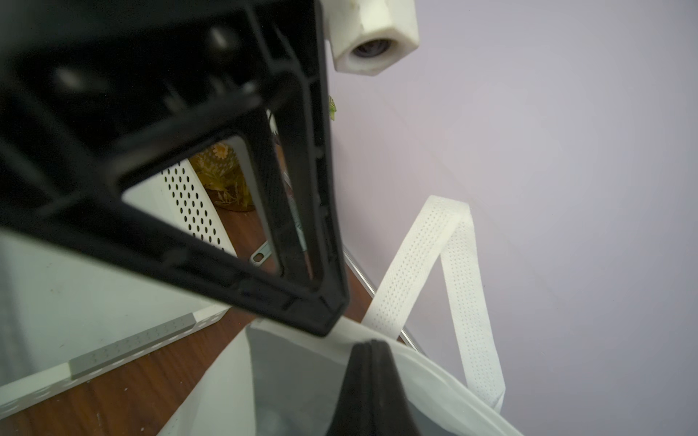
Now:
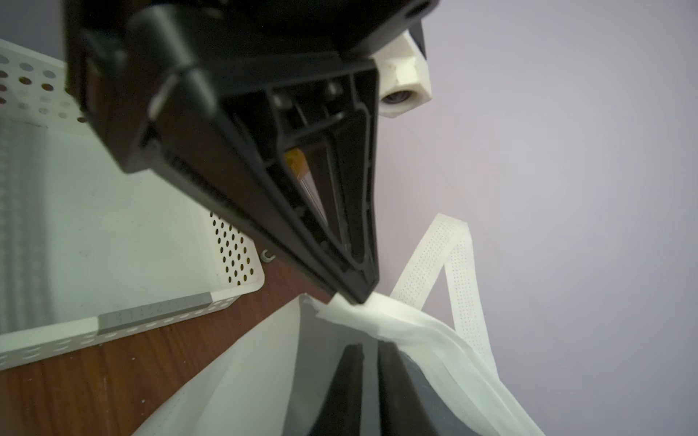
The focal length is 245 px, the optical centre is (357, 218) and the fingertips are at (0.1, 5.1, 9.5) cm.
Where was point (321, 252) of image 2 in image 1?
[236, 296]
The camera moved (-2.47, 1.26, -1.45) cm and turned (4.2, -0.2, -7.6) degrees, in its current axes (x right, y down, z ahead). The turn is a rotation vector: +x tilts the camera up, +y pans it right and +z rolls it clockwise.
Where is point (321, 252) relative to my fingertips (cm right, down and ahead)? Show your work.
In image 1: (236, 296)
Lens distortion: small
Without the rotation = (236, 296) rotated by (-4.2, 0.2, 7.6) degrees = (224, 299)
Disparity in x = 224 − 321 = -97 px
Pixels from centre = 224 − 357 = -133 px
Depth = (focal length × move right − pixels from centre × move ahead) ÷ disparity = (245 × (-2.47) − (-133) × (-1.45)) ÷ (-97) = (-605.15 − 192.85) ÷ (-97) = -798 ÷ (-97) = 8.2 cm
Right of the camera = (x − centre x) × depth ÷ focal length = (321 − 357) × 8.2 ÷ 245 = -1.2 cm
Down from the camera = (y − centre y) × depth ÷ focal length = (252 − 218) × 8.2 ÷ 245 = 1.1 cm
Offset = (right, down, depth) − fingertips = (-1.2, 1.1, 8.2) − (0.1, 5.1, 9.5) = (-1.3, -4.0, -1.3) cm
Between the fingers? no
